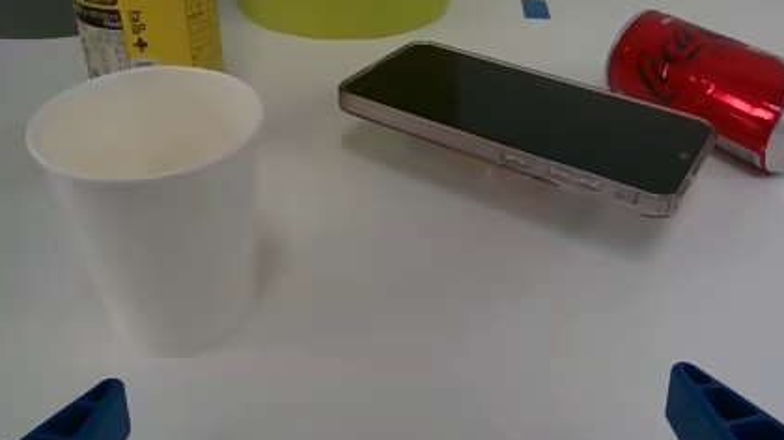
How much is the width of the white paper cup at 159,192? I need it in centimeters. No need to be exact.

6

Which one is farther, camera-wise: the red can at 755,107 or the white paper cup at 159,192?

red can

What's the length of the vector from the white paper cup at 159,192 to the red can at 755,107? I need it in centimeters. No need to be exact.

28

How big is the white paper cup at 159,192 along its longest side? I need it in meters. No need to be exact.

0.09

